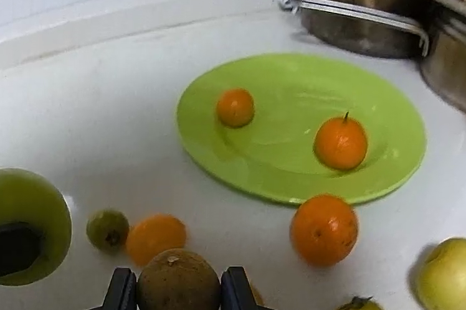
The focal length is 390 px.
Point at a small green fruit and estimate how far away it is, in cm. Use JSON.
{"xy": [108, 225], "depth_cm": 24.1}
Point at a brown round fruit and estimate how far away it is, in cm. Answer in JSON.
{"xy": [177, 292], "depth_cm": 11.0}
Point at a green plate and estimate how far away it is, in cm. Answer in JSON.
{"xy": [267, 158], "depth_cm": 30.0}
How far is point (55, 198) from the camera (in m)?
0.146
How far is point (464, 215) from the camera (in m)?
0.237
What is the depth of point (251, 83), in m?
0.378
